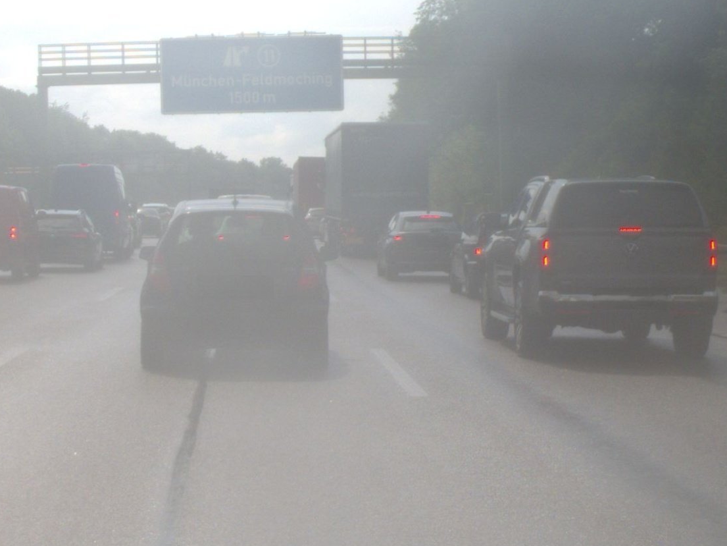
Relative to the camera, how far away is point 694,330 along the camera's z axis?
2149 centimetres

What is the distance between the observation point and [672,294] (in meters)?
21.5

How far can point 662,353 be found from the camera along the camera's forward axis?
845 inches

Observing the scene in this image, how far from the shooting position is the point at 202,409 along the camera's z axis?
16846 millimetres

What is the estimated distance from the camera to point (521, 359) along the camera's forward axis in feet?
73.3

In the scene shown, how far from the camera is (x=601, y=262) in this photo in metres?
21.5

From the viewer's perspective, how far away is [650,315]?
70.8 feet

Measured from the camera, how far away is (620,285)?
2144 centimetres
